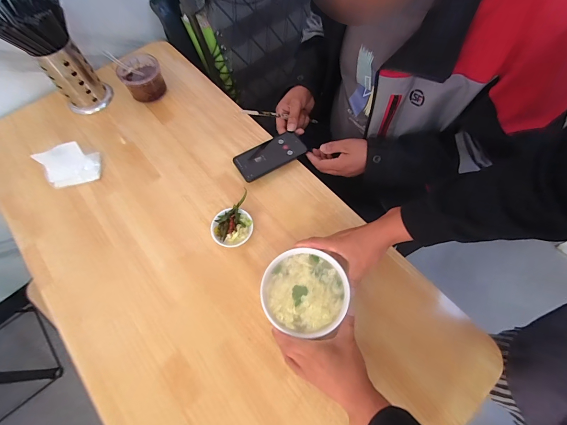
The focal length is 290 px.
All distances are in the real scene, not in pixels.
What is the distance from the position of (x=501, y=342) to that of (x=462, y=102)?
52.2 centimetres

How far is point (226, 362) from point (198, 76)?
2.469 ft

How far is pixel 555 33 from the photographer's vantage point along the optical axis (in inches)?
16.41

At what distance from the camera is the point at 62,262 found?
24.17 inches

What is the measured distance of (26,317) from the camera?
1.433 meters

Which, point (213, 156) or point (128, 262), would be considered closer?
point (128, 262)

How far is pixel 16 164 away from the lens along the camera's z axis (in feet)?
2.382

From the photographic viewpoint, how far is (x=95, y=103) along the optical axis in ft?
2.668

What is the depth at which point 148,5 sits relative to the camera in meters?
0.892

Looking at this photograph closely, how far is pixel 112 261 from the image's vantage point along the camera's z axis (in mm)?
609

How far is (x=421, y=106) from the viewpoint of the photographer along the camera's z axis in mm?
579

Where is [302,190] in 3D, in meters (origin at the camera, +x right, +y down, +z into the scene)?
(0.043, -0.051, 0.673)

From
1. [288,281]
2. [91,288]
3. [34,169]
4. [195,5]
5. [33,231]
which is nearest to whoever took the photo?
[288,281]

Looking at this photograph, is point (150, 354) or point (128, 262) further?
point (128, 262)

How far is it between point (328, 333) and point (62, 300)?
51.4 cm

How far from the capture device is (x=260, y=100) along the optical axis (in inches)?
45.09

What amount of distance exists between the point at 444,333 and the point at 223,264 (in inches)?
17.26

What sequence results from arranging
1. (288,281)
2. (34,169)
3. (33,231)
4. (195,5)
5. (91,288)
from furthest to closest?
(195,5) → (34,169) → (33,231) → (91,288) → (288,281)

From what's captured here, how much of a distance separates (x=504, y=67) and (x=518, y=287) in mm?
1025

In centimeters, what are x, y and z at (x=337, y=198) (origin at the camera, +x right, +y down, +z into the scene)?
(12.1, -3.0, 65.3)

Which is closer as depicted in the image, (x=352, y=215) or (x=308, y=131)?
(x=352, y=215)

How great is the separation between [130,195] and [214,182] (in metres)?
0.195

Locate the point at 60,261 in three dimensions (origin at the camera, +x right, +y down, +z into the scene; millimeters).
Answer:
(-465, 102, 614)
